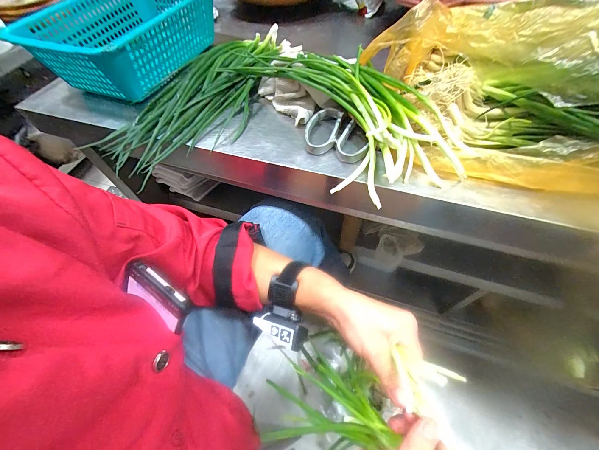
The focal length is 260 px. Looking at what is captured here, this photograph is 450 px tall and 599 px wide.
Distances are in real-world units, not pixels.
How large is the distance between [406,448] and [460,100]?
35.1 cm

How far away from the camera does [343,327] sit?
27.0 cm

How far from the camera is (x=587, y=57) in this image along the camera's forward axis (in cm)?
20.8

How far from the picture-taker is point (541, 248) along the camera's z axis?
284mm

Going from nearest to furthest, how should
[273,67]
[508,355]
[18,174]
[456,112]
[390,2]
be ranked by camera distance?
[18,174], [456,112], [273,67], [390,2], [508,355]

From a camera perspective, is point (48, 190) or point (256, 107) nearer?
point (48, 190)

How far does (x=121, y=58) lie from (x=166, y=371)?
395mm

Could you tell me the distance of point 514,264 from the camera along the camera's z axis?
512mm

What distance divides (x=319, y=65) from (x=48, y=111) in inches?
17.14

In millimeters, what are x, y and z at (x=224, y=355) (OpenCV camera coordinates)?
(-120, 208, 405)

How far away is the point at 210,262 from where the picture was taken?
1.097 ft

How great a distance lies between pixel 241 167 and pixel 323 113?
0.14 metres

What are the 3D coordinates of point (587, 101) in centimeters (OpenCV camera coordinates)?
(24.7, -10.6, 21.9)

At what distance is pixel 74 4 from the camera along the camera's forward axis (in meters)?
0.43

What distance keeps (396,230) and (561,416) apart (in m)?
0.84

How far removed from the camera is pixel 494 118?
0.30 m

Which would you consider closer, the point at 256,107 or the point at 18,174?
the point at 18,174

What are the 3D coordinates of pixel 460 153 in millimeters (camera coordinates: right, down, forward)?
(180, -81, 287)

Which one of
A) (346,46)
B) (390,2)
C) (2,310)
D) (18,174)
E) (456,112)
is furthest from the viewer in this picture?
(346,46)

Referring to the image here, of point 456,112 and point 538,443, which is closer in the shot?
point 456,112

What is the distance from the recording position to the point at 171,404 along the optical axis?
0.23 metres

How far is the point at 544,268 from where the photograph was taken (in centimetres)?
48.6

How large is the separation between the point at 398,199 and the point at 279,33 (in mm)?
444
